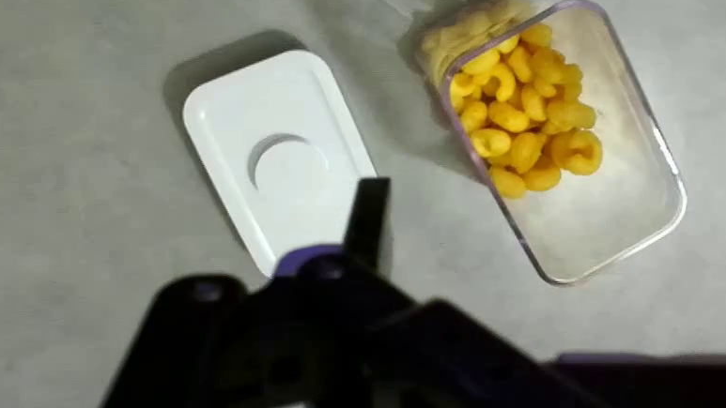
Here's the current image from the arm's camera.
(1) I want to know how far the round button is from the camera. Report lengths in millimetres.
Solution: Looks like 509 mm.
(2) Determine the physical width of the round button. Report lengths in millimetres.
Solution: Maybe 55 mm.
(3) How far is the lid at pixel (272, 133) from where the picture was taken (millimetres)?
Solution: It's about 493 mm away.
